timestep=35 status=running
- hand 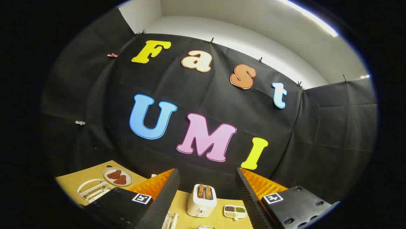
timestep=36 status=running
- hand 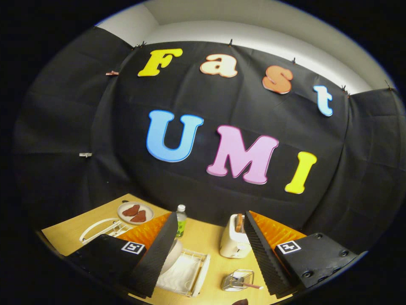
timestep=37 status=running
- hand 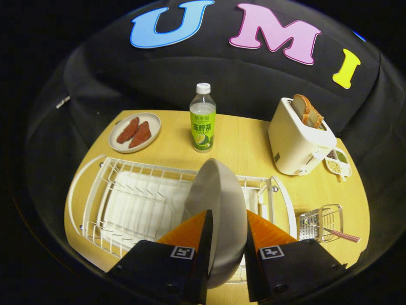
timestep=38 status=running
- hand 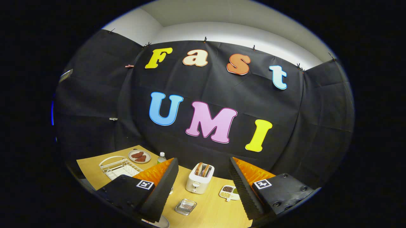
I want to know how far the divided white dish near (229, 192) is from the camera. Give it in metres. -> 0.499 metres
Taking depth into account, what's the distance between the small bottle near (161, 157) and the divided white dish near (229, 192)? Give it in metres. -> 0.519 metres
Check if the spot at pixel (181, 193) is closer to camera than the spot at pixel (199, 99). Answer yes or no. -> yes
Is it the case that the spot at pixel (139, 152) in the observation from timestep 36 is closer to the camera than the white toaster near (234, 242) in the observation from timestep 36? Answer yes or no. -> no
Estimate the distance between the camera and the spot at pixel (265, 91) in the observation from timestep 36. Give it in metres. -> 0.699 metres
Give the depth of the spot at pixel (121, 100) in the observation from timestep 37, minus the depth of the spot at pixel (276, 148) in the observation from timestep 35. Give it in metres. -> -0.246 metres
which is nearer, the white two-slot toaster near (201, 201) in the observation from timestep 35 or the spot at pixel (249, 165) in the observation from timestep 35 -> the white two-slot toaster near (201, 201) in the observation from timestep 35
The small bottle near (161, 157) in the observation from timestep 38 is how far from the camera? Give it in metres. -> 0.581 metres
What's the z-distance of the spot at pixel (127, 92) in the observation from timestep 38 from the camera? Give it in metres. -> 0.930 metres
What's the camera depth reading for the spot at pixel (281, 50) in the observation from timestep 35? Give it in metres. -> 0.982 metres
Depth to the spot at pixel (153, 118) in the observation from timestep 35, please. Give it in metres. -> 0.758 metres
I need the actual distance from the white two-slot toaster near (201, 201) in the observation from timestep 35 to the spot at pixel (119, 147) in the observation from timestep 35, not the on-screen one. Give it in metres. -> 0.739 metres
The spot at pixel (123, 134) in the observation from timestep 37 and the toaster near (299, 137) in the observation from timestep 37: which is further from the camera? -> the spot at pixel (123, 134) in the observation from timestep 37
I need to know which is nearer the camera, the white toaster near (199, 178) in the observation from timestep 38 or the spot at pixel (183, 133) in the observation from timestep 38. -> the white toaster near (199, 178) in the observation from timestep 38
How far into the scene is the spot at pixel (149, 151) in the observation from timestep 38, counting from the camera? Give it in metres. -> 0.831 metres
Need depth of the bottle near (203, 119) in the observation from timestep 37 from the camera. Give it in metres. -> 0.298 metres
